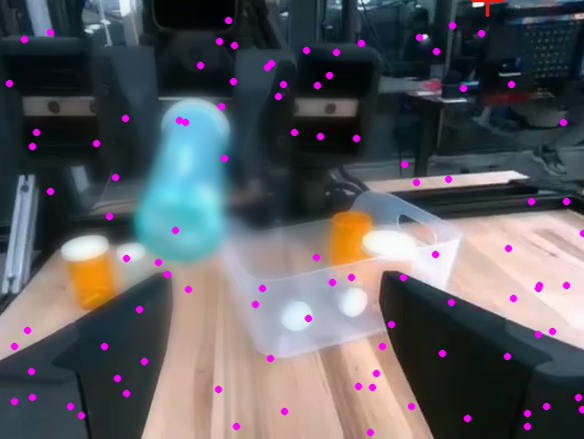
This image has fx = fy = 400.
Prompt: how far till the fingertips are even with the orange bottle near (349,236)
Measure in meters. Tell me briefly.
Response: Still 0.261 m.

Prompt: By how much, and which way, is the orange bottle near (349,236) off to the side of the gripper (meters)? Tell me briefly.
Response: 0.092 m to the right.

